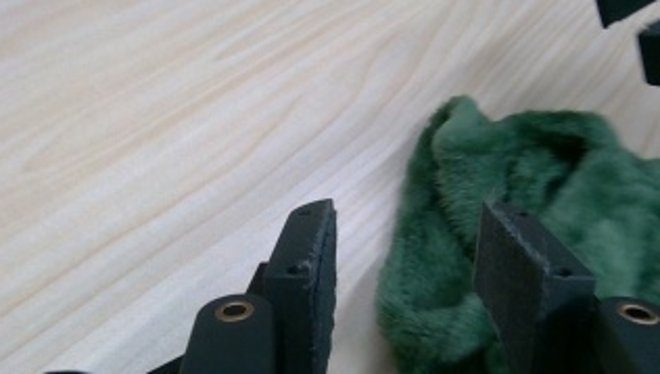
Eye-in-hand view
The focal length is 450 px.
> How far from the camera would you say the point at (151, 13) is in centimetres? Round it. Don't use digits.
twenty-six centimetres
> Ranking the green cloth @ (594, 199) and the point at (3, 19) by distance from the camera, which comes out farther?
the point at (3, 19)
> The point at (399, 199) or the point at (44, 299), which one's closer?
the point at (44, 299)
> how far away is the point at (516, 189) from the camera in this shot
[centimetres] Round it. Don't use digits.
eighteen centimetres
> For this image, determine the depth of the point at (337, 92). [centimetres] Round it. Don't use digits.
twenty-four centimetres
